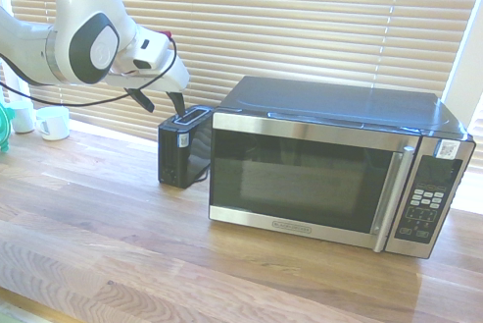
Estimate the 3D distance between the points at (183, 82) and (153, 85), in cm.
7.1
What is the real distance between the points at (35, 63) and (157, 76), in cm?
21.5
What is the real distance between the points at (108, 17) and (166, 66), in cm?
12.9
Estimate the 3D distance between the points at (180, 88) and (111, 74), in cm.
15.6
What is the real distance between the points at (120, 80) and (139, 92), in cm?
6.0
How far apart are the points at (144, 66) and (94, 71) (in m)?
0.116
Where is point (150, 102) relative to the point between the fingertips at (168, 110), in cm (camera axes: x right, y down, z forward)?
-4.0, -1.9, 0.4
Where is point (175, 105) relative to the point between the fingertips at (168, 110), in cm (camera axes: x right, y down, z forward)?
2.0, 0.2, -5.8
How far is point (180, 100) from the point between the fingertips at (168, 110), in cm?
7.1
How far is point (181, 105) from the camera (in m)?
0.814
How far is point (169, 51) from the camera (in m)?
0.691
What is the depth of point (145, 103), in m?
0.856
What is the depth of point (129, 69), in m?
0.693
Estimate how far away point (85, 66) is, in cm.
57.8
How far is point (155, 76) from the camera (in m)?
0.725
